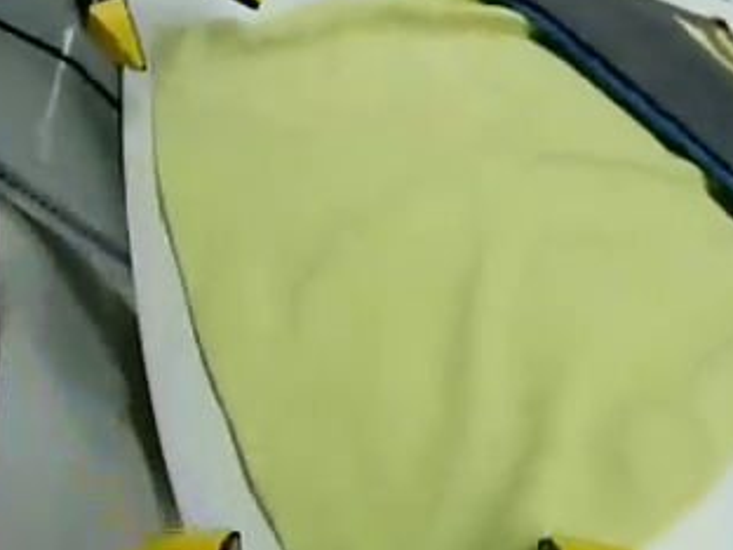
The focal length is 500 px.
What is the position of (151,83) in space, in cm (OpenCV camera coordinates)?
(-13.0, -11.8, 26.7)

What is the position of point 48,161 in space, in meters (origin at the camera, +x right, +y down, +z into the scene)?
(-0.145, -0.054, 0.189)

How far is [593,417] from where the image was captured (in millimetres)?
135

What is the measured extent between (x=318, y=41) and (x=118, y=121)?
13.0 centimetres

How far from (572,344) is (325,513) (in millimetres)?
93

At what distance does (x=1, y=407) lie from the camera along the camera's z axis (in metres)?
0.13

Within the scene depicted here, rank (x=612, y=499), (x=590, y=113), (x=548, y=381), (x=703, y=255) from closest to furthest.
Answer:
(x=612, y=499) → (x=548, y=381) → (x=703, y=255) → (x=590, y=113)

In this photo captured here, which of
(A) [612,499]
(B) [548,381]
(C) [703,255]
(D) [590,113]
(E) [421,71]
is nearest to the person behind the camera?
(A) [612,499]

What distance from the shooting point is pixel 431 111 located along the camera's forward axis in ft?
0.75

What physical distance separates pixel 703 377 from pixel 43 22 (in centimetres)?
40.2

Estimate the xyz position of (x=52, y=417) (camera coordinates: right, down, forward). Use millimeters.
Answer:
(-114, 49, 149)

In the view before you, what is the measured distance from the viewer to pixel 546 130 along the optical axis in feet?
0.71

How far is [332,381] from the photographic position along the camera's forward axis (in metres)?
0.15

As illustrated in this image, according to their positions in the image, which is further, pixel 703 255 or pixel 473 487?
pixel 703 255

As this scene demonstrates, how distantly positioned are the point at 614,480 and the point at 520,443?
3.1cm

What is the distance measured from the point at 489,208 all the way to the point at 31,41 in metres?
0.28

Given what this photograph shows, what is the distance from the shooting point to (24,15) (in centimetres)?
23.4

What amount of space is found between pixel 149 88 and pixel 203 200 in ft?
0.40

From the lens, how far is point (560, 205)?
0.19 metres

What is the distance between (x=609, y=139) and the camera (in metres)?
0.21

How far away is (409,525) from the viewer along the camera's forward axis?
0.12 m

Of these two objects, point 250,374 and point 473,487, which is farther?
point 250,374

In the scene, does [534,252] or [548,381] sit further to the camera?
[534,252]
